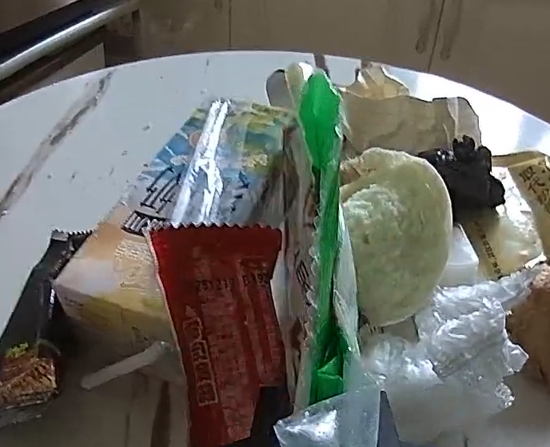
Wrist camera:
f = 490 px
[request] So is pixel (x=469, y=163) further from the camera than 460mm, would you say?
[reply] No.
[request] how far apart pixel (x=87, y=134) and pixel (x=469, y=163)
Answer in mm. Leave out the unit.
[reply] 251
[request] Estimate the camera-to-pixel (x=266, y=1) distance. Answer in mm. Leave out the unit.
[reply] 973
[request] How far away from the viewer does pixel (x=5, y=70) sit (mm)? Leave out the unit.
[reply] 731
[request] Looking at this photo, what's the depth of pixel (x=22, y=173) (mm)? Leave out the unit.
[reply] 308
